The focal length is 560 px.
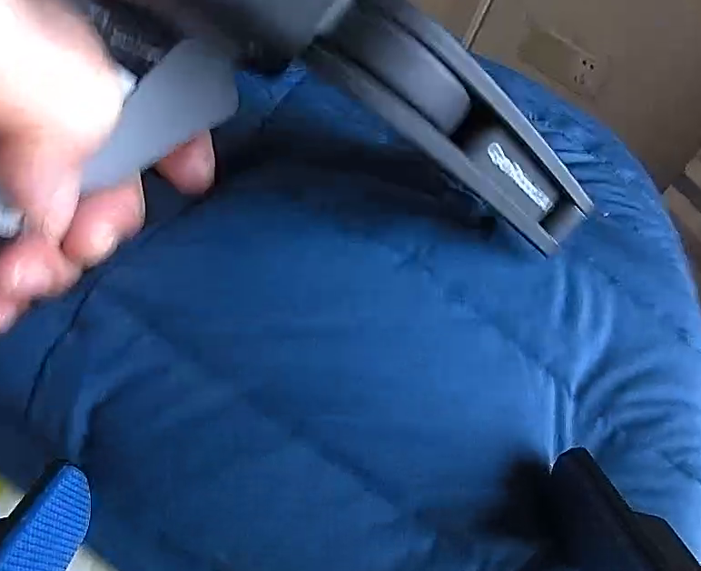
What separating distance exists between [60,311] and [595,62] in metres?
1.128

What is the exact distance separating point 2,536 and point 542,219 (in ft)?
0.501

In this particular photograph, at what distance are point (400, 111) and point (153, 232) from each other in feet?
0.247

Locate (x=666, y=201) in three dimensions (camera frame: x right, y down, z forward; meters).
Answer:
(0.513, -0.140, 0.808)

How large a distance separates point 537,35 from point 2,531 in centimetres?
116.4

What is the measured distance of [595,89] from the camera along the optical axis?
1.023 metres

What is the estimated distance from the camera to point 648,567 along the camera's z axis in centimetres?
7.4

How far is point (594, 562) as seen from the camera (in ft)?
0.306

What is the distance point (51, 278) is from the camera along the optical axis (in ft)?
0.387

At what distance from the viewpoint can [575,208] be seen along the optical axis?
0.157 m

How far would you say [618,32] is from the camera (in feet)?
3.120

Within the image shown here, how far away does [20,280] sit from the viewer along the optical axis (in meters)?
0.109

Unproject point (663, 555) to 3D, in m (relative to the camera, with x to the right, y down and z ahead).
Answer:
(0.052, 0.043, 0.075)

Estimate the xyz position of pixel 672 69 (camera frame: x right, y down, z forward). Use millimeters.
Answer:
(649, -438, 944)

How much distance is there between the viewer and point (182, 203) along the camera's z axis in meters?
0.155

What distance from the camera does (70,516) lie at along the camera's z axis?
0.099m
